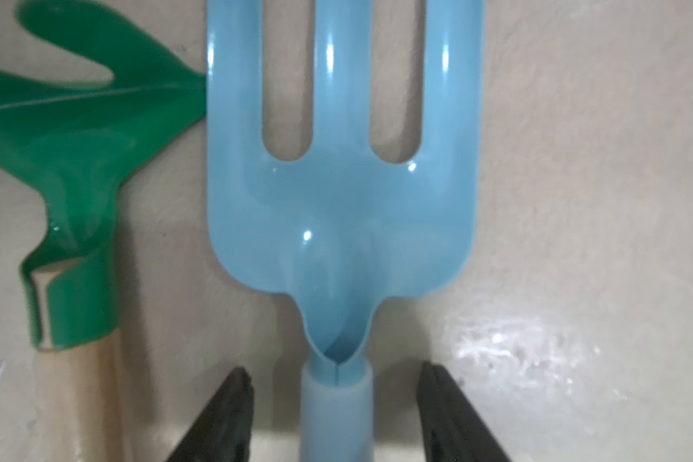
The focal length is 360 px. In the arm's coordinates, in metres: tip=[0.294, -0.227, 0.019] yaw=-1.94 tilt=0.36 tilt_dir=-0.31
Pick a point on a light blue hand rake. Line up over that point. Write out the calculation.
Light blue hand rake: at (340, 204)
Spot straight below the gripper: (341, 386)
Offset right in the image ~ 0.000 m
Offset up in the image ~ 0.046 m
Image right, in the arm's axes = (cos(yaw), sin(yaw)) = (cos(-1.94), sin(-1.94)) = (-0.361, -0.933)
Image up, in the arm's axes = (-sin(yaw), cos(yaw)) = (0.933, -0.361)
Move = offset right * image right + offset up * image up = 0.000 * (-0.361, -0.933) + 0.046 * (0.933, -0.361) = (0.043, -0.017) m
Target = tip + move = (0.294, -0.227) + (0.043, -0.017) = (0.337, -0.244) m
Length of the move = sqrt(0.043**2 + (-0.017)**2) = 0.046 m
Lined up before the move (within 0.02 m)? 0.046 >= 0.02, so no
